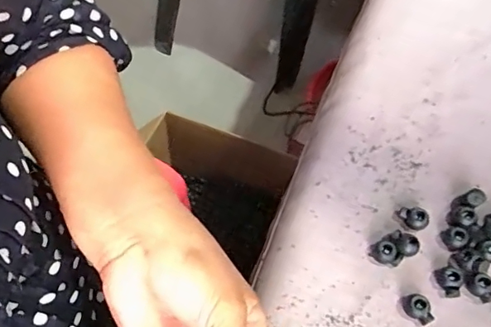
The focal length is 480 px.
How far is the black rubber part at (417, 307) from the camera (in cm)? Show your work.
Edge pixels: (413, 293), (422, 325)
True span ≈ 2.2 cm
Span in the image = √((422 - 413)² + (325 - 293)²) = 33 px
Distance = focal length × true span / span in the image = 480 × 2.2 / 33 = 32.0 cm
